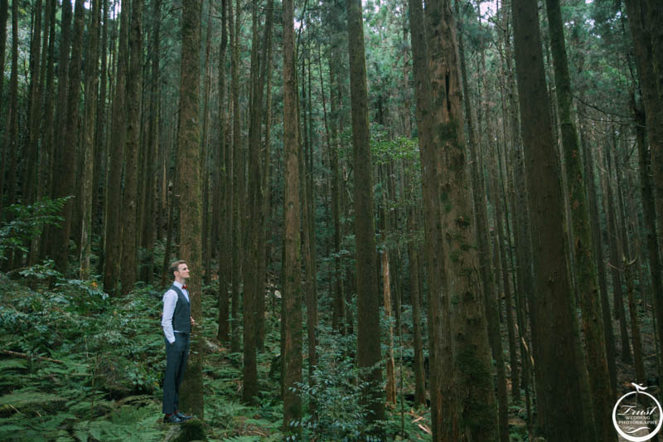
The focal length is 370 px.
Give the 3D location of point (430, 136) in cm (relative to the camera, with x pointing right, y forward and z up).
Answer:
(174, 645, 148)

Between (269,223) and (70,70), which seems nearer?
(70,70)

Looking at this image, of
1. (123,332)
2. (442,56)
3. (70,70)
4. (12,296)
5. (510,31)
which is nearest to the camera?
(442,56)

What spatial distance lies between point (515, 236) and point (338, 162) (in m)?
8.06

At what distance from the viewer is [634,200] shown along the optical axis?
22.9m

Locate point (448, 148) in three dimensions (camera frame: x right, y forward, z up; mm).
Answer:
(1093, 3428, 672)

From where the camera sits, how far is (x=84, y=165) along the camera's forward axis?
31.9 ft

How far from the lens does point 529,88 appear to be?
4867 mm

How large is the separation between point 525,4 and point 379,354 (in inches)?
231

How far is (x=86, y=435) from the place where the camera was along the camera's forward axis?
3.76 meters

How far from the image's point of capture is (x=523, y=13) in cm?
495

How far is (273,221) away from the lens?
2744 centimetres

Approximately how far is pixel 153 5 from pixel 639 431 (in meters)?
20.8

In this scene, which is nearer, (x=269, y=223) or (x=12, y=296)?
(x=12, y=296)

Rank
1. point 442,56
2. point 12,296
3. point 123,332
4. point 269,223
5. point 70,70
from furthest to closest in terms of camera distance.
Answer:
point 269,223 → point 70,70 → point 123,332 → point 12,296 → point 442,56

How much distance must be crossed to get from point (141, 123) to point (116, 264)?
981 centimetres

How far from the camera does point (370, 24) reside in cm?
2047

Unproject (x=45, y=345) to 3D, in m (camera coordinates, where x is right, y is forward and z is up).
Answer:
(-4.42, 5.68, -1.92)

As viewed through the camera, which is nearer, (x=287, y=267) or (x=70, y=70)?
(x=287, y=267)

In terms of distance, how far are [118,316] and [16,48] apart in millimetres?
13706

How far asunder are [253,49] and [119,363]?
8.75 m

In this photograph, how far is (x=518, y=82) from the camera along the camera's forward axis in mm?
5059

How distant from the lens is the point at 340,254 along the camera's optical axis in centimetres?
1381
